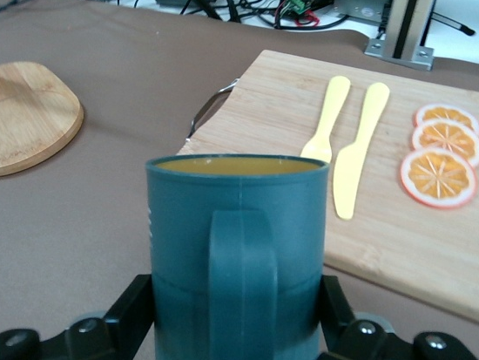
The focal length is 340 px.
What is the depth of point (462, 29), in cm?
48.5
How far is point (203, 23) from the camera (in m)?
0.517
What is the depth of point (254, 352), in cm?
9.9
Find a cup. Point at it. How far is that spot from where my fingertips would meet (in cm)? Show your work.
Where the fingertips would meet: pixel (236, 300), depth: about 16.4 cm
Cup: pixel (239, 239), depth: about 9.9 cm
Ahead = object depth - fingertip depth = 9.9 - 16.4 = -6.5 cm
Right of the fingertips: about 0.5 cm
Down from the fingertips: about -4.3 cm
Straight-line distance = sqrt(ahead^2 + right^2 + down^2) = sqrt((-6.5)^2 + 0.5^2 + (-4.3)^2) = 7.8 cm
